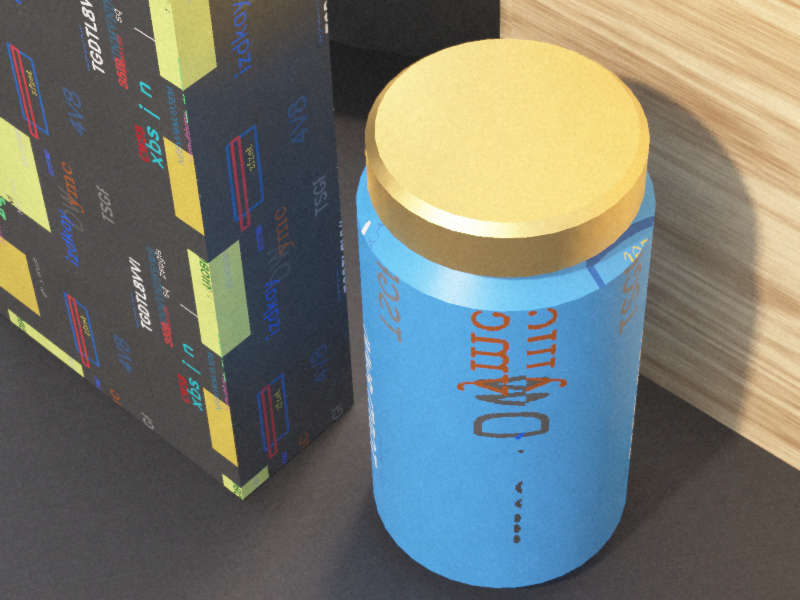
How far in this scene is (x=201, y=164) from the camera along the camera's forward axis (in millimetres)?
396

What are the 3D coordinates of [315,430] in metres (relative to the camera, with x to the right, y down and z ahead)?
(-0.021, 0.032, 0.489)

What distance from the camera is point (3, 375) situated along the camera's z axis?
1.665 ft

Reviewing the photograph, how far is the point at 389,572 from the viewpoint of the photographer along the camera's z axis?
46.5 cm

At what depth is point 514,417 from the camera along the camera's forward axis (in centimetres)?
40.7

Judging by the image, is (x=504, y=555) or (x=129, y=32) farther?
(x=504, y=555)

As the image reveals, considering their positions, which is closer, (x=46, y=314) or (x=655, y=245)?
(x=655, y=245)

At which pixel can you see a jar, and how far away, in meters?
[503,306], 0.382 meters

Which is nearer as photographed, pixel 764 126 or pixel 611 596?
pixel 764 126

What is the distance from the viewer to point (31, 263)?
48.5 centimetres

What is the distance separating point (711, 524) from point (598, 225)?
123 millimetres

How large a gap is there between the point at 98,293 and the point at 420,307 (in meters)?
0.107

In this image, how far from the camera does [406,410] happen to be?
0.419 meters

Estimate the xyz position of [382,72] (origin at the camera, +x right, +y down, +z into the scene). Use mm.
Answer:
(-5, -66, 579)

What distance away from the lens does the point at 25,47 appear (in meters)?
0.416

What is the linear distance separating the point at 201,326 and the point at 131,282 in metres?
0.023

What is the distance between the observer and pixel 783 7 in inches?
15.44

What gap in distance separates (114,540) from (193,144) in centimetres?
12.3
